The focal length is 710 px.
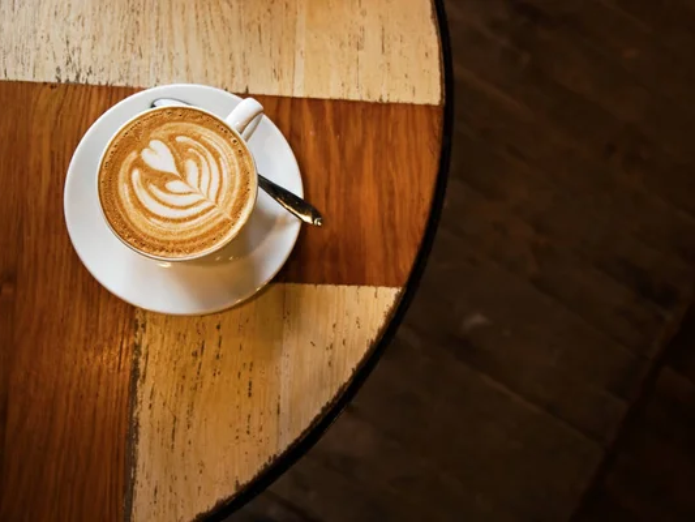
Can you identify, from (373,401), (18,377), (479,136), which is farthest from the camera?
(479,136)

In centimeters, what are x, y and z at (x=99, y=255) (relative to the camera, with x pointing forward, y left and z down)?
(56, 20, 0)

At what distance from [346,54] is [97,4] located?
0.21 meters

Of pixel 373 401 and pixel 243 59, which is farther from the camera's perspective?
pixel 373 401

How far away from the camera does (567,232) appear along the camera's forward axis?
1.01 m

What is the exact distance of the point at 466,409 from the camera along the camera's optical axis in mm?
937

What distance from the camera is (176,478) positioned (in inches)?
21.8

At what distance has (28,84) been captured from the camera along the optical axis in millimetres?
580

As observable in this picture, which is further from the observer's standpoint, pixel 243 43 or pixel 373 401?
pixel 373 401

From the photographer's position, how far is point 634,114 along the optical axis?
1025mm

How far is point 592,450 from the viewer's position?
998 millimetres

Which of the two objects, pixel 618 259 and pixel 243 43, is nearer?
pixel 243 43

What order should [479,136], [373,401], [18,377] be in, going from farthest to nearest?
[479,136], [373,401], [18,377]

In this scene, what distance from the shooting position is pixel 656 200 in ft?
3.43

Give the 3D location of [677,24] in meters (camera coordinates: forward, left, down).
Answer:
(1.08, -0.50, -0.36)

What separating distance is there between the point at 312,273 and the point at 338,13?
0.23 metres

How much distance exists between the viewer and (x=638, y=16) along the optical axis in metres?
1.06

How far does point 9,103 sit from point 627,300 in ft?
2.68

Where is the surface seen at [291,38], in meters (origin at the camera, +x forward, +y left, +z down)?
(0.61, 0.05, -0.19)

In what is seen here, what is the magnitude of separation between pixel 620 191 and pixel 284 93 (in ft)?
1.98

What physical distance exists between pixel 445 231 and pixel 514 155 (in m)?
0.14

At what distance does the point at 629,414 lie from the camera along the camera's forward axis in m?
1.01

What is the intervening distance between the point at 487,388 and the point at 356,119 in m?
0.48
